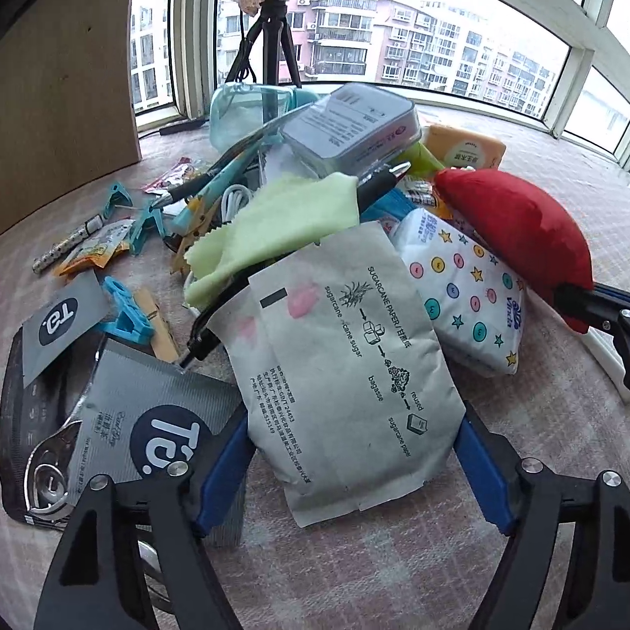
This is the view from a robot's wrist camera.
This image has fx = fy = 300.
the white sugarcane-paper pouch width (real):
0.068 m.
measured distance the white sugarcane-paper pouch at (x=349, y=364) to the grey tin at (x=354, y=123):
0.136 m.
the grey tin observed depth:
0.145 m.
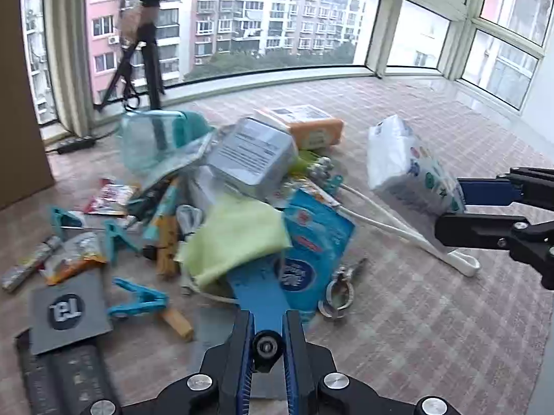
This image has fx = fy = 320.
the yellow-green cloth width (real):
0.090 m.
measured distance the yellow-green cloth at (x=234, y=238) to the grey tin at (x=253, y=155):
0.087 m.
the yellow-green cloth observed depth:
0.248 m.
